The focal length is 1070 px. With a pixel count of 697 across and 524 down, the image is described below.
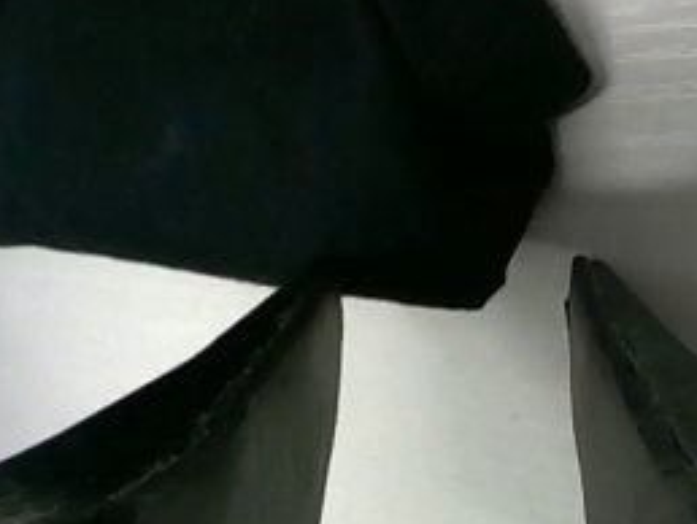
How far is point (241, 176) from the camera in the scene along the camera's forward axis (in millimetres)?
155

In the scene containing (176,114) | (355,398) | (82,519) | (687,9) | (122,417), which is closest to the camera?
(82,519)

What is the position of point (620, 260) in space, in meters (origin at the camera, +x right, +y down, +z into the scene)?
(0.037, 0.000, 0.144)

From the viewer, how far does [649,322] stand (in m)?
0.12

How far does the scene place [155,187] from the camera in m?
0.17

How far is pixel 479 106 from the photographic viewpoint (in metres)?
0.13

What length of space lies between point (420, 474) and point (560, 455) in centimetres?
3.4

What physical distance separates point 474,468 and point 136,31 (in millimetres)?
90

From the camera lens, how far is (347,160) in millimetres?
142

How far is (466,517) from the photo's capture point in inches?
7.57

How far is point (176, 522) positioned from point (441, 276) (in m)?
0.07

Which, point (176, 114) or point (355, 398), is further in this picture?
point (355, 398)

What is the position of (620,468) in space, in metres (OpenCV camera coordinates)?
(0.025, 0.019, 0.097)

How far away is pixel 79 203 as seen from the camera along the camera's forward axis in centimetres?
18.2

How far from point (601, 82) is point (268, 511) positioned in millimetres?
67

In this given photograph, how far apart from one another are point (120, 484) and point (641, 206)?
82 mm

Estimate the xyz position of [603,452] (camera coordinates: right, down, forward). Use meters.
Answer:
(0.027, 0.020, 0.111)

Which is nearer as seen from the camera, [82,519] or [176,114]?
[82,519]

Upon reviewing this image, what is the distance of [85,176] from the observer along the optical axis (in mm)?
178

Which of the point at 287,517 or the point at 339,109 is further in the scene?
the point at 339,109

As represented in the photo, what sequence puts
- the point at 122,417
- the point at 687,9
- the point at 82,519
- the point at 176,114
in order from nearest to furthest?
the point at 82,519, the point at 122,417, the point at 687,9, the point at 176,114

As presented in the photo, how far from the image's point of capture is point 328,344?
0.14 meters
